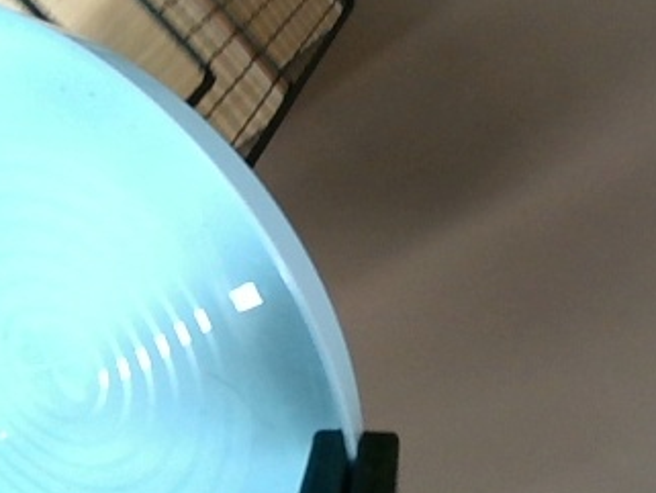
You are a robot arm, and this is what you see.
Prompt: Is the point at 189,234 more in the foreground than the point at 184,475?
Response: Yes

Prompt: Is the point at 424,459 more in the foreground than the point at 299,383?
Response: No

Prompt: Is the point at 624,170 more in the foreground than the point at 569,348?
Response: Yes

